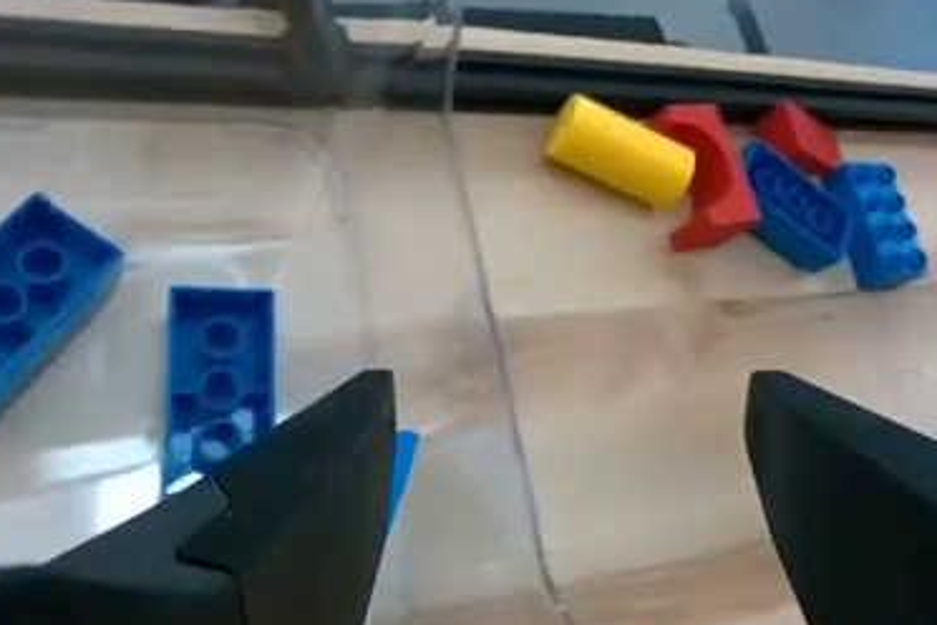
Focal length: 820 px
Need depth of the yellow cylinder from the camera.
35.1 centimetres
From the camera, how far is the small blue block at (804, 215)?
38.8 centimetres
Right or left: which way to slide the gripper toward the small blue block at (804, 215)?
Right
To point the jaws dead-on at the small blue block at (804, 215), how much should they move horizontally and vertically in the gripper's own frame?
Right 13.3 centimetres, then down 5.3 centimetres
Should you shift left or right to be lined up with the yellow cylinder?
Right
